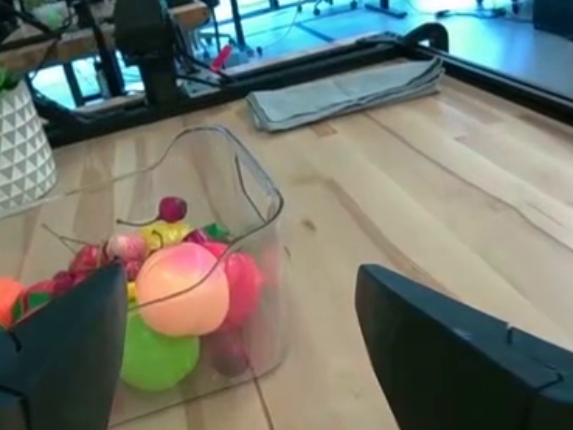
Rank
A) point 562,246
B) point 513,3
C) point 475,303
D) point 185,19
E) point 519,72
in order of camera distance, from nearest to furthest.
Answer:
point 475,303, point 562,246, point 185,19, point 519,72, point 513,3

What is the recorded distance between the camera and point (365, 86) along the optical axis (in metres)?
0.672

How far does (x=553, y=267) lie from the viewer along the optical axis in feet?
1.186

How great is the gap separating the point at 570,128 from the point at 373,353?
49.9cm

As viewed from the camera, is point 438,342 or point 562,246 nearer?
point 438,342

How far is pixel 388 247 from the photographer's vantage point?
0.402m

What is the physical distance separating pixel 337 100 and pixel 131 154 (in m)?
0.272

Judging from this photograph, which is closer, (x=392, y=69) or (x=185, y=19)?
(x=392, y=69)

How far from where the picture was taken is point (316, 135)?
599 mm

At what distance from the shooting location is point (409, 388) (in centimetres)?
9.3

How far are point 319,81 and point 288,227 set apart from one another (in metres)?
0.389

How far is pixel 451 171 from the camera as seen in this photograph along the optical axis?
48.6cm

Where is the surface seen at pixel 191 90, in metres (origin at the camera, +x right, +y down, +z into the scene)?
(-0.146, -0.191, 0.766)

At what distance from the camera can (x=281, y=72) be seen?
79.1 centimetres

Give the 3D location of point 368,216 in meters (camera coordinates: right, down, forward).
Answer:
(0.067, 0.001, 0.441)

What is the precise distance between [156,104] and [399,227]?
0.455 m

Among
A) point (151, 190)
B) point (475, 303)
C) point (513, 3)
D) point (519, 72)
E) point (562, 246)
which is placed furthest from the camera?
point (513, 3)

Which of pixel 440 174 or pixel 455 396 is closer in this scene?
pixel 455 396

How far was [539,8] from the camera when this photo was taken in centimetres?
351.4

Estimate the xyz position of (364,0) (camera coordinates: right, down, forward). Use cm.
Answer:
(73.8, -208.7, 504.7)

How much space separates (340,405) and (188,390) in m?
0.086

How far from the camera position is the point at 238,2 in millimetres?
4894

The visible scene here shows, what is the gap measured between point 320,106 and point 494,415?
1.934 ft
